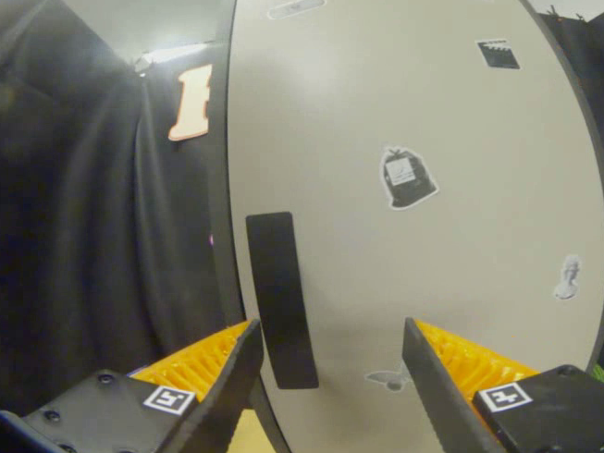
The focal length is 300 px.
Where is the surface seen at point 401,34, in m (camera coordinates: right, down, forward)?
(0.084, -0.197, 0.209)

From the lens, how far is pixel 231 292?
0.726ft

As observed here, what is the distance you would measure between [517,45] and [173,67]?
3.600 ft

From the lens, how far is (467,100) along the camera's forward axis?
200 mm

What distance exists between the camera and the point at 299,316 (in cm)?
21.1

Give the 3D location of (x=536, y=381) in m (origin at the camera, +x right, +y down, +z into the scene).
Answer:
(0.070, 0.060, 0.061)

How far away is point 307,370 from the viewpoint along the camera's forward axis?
208mm

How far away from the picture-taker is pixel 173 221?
0.810 metres

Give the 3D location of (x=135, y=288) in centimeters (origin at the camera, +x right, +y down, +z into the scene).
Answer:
(-48.5, 21.3, 76.8)

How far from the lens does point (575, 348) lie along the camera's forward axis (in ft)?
0.571

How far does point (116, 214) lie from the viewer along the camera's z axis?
76.2cm

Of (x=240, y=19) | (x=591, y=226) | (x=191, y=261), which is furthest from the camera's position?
(x=191, y=261)

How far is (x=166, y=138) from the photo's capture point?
33.27 inches

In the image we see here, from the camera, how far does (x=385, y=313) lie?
0.666ft

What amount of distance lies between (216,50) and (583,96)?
0.374 metres

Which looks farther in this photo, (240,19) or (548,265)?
(240,19)

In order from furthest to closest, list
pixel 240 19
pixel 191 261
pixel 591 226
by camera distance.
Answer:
pixel 191 261 → pixel 240 19 → pixel 591 226

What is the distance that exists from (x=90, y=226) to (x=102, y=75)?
20.91 inches

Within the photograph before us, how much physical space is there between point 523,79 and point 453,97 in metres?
0.086

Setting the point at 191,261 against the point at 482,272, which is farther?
the point at 191,261

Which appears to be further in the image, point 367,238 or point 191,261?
point 191,261

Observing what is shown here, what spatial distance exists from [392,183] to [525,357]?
210 millimetres

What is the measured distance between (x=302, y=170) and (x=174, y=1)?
1.750 metres
